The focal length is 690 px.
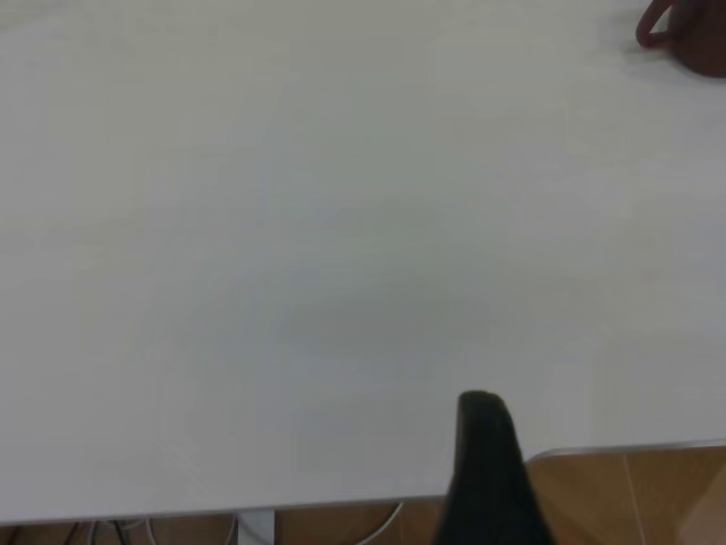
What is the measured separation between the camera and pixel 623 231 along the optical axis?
519mm

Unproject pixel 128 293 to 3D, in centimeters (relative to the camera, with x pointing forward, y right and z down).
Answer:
(50.2, -17.4, 0.9)

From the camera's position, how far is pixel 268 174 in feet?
1.790

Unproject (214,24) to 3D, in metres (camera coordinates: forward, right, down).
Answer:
(0.616, -0.137, -0.226)

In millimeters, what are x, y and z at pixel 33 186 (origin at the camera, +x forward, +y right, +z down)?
(544, -261, -73)

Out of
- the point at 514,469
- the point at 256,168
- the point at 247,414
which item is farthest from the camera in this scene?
the point at 256,168

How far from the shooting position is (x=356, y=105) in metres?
0.575

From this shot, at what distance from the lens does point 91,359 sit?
1.579 feet

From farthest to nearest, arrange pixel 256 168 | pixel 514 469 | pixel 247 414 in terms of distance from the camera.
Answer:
pixel 256 168
pixel 247 414
pixel 514 469

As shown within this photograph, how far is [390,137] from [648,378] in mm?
264

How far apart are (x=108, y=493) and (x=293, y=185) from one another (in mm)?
253

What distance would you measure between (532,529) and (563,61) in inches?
22.41

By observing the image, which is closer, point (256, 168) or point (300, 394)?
point (300, 394)

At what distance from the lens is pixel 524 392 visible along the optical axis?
468mm

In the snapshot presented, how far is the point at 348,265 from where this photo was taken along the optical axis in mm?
510

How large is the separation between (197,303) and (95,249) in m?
0.092

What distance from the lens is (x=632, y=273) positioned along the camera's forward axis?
0.504 meters

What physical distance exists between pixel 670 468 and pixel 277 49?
102.7cm

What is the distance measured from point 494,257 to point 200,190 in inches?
9.08

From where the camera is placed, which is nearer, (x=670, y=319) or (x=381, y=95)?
(x=670, y=319)

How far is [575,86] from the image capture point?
1.903 feet

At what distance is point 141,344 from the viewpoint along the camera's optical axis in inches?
19.09

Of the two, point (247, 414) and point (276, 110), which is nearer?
point (247, 414)
